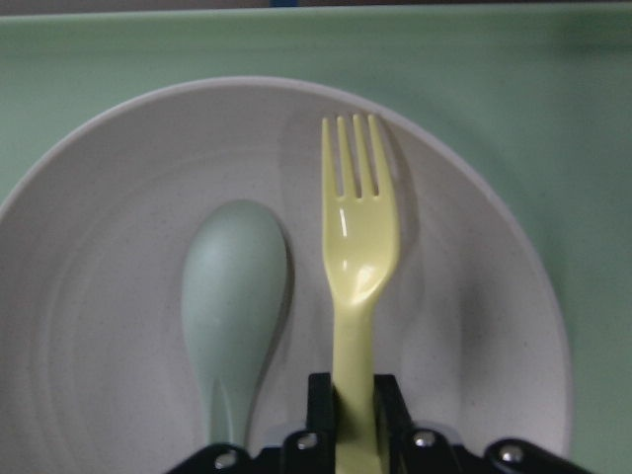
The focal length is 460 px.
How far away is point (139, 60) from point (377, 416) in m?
0.147

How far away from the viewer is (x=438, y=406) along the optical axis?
0.158 metres

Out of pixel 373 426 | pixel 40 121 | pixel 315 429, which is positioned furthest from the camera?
pixel 40 121

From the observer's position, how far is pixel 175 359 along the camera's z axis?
0.546ft

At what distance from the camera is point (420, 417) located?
15.9 cm

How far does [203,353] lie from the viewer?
149mm

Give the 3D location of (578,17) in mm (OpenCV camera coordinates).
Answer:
(86, -73, 150)

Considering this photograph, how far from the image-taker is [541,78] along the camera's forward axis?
0.153 meters

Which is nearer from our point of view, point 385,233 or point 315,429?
point 315,429

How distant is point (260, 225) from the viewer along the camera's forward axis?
15.4 cm

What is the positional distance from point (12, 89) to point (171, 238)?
84mm

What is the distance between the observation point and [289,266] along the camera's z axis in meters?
0.158

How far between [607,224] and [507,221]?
0.045 metres

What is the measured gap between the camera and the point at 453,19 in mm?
153

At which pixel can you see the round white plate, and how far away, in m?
(99, 248), 0.160 m

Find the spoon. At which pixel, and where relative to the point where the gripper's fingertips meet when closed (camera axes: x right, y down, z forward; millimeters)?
[235, 286], offset (-38, -42, -14)

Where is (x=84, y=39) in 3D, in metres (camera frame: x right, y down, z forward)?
(-0.084, -0.072, 0.165)

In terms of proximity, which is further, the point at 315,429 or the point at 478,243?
the point at 478,243

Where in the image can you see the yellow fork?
(357,248)

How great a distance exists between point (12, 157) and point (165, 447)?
123mm
